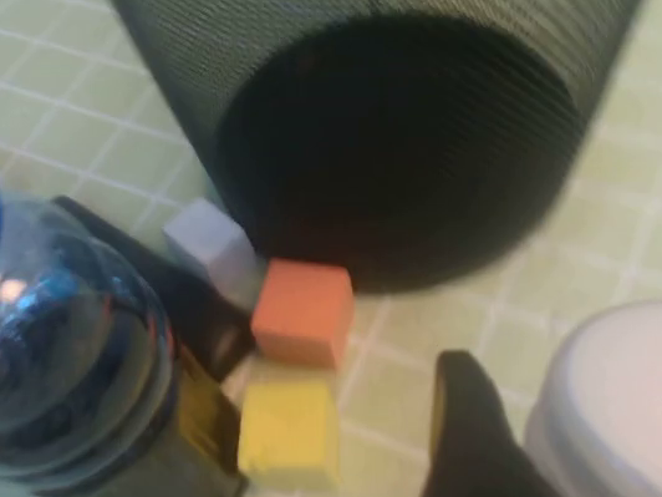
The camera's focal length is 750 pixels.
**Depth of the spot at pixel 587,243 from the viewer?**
36.2 centimeters

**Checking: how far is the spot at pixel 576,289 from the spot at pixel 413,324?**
7.6 centimeters

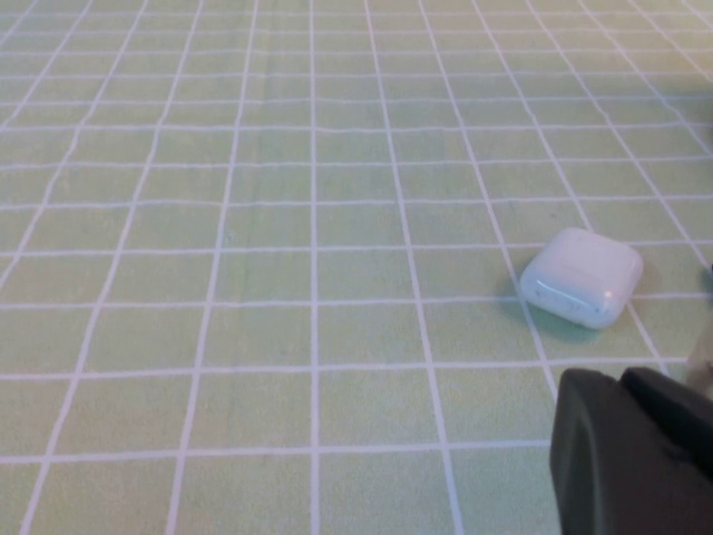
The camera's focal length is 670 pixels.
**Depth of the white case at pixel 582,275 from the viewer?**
29.3 centimeters

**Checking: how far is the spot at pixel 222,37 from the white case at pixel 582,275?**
36.0 centimeters

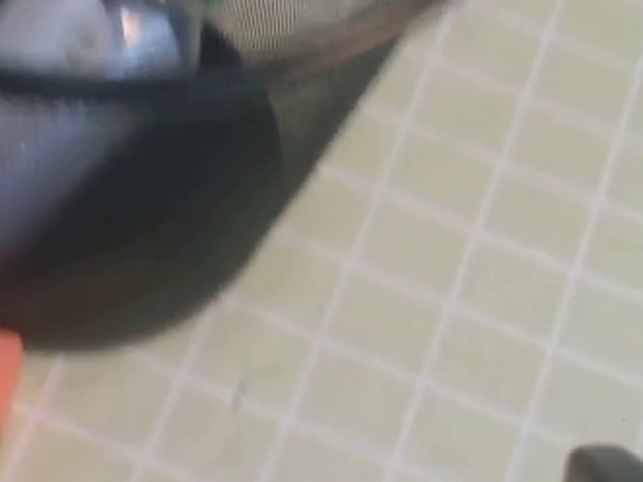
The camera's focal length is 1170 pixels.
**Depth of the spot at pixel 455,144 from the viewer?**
54.6 centimeters

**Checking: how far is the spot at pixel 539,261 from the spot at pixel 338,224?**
9.0 centimeters

